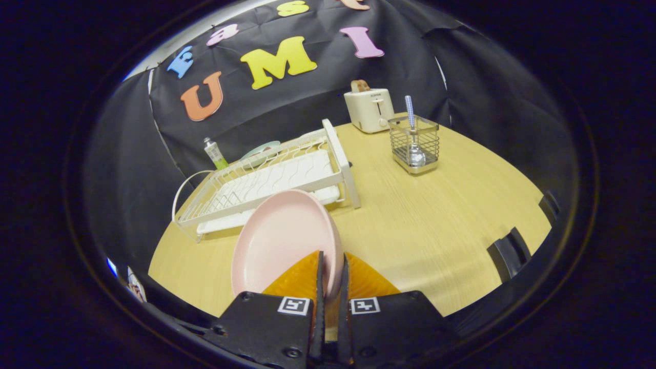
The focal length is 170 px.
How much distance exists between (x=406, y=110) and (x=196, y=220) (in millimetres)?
1010

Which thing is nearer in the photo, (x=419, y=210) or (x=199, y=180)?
(x=419, y=210)

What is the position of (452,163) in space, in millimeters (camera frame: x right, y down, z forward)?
(264, -65, 287)

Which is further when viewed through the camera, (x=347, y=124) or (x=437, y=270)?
(x=347, y=124)

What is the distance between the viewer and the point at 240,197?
0.394m

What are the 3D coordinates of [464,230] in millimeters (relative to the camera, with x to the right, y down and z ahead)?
(184, 66, 167)

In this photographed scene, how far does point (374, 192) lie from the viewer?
0.970 feet

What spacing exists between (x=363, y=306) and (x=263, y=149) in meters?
0.782

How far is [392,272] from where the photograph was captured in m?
0.163

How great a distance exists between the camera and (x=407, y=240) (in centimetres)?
19.3

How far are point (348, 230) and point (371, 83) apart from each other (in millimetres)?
807

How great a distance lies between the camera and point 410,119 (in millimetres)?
269

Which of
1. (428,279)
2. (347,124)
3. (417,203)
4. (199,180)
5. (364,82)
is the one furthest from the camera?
(199,180)

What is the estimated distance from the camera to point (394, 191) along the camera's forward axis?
28.1 cm

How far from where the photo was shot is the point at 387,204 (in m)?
0.262

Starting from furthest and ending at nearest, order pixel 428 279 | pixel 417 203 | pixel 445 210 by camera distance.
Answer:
1. pixel 417 203
2. pixel 445 210
3. pixel 428 279

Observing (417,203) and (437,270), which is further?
(417,203)

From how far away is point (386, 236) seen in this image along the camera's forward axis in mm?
211

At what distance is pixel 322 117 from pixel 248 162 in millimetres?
475

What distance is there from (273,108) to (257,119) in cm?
10.6

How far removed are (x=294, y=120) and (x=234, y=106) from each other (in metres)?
0.349

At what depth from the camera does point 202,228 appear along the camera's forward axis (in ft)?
0.965

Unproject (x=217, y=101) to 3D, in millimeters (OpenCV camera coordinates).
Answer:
(-616, -536, 588)
